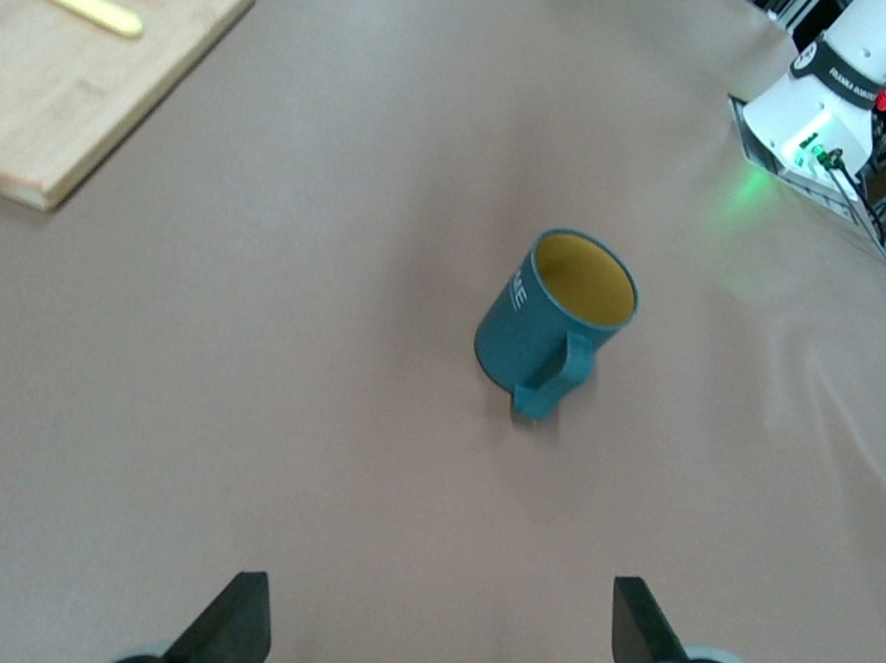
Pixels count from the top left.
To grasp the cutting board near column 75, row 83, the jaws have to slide left.
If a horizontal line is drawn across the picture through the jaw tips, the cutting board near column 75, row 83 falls above it.
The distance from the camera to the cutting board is 0.383 m.
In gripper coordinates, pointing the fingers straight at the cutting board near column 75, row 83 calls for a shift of 0.258 m to the left and 0.230 m up.
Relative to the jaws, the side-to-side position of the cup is 0.043 m to the right.
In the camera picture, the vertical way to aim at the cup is up.
